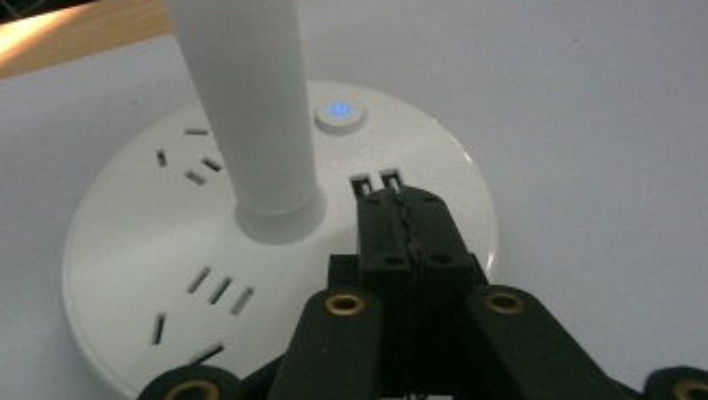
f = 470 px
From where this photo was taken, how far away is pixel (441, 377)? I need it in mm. About 81 mm.
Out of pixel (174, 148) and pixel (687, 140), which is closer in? That would be pixel (174, 148).
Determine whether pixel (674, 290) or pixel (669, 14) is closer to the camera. That's pixel (674, 290).
